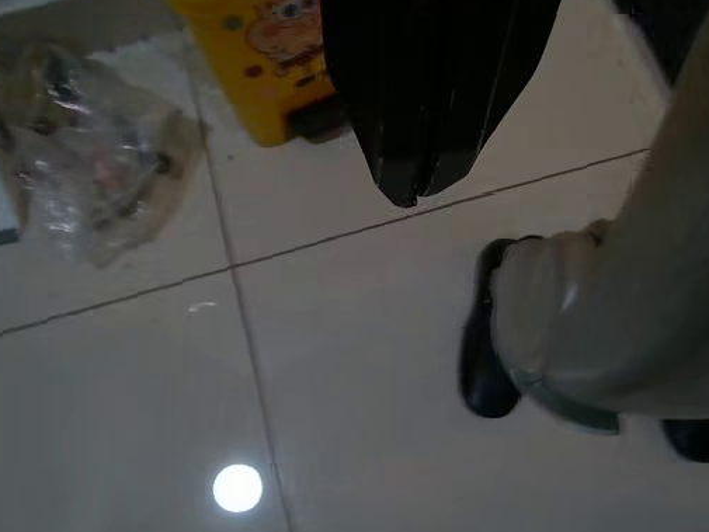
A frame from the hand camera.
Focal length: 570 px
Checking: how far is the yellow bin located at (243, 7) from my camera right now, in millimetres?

440 millimetres.

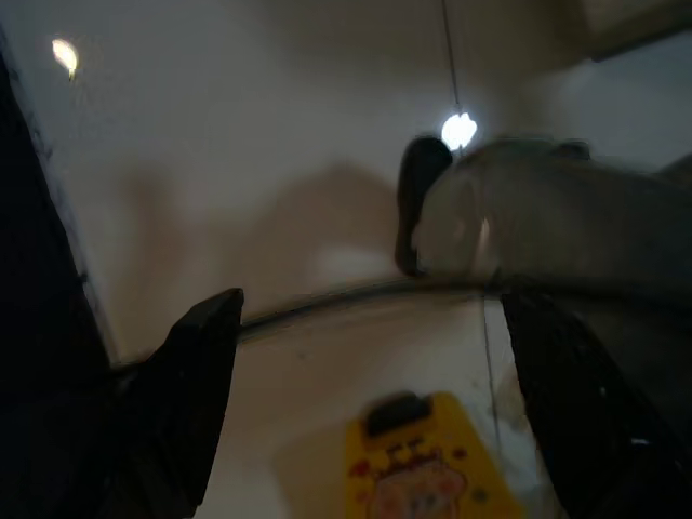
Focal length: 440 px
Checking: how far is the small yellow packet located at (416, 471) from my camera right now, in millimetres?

530 millimetres.

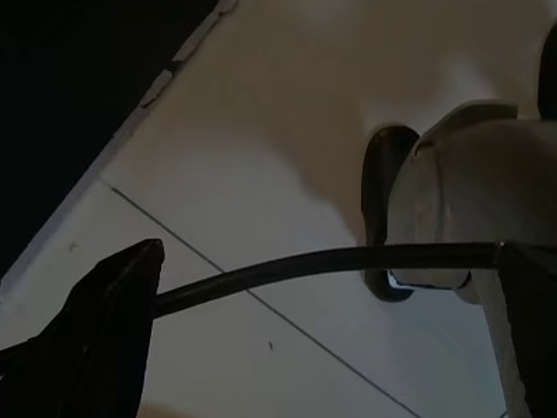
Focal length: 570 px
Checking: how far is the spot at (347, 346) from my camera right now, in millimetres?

642 millimetres.

